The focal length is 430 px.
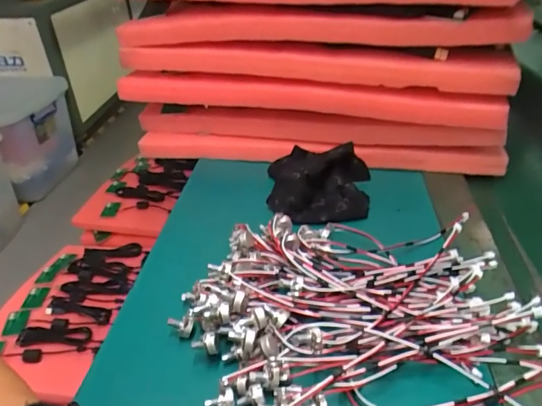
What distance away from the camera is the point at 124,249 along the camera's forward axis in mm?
1101

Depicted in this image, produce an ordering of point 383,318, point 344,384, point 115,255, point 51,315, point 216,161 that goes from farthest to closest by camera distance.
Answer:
point 115,255, point 51,315, point 216,161, point 383,318, point 344,384

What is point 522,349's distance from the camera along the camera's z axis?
1.058 ft

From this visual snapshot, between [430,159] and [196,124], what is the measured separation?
0.323 metres

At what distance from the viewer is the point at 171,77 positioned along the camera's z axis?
1.944ft

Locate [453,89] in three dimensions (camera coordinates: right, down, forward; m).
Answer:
(0.201, -0.125, 0.478)

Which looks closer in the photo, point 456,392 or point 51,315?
point 456,392

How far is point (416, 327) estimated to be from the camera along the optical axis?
1.095 feet

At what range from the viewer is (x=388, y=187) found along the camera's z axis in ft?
1.747

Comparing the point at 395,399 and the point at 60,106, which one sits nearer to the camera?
the point at 395,399

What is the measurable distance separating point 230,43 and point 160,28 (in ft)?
0.352

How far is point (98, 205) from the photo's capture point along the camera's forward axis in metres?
1.266

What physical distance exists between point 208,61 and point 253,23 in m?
0.079

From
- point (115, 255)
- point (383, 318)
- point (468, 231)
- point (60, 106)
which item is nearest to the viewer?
point (383, 318)

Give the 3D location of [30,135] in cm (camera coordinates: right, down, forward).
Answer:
(-94.0, -26.2, 169.5)

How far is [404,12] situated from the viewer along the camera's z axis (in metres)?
0.472

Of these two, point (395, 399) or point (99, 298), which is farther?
point (99, 298)

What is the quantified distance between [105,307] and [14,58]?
1495mm

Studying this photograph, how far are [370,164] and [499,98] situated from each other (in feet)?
0.553

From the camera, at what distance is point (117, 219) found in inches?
46.59

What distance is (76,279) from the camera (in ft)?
3.310

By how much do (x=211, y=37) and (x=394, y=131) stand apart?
26.3cm

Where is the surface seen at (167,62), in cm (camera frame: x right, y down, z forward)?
(-13.9, -18.9, 58.5)
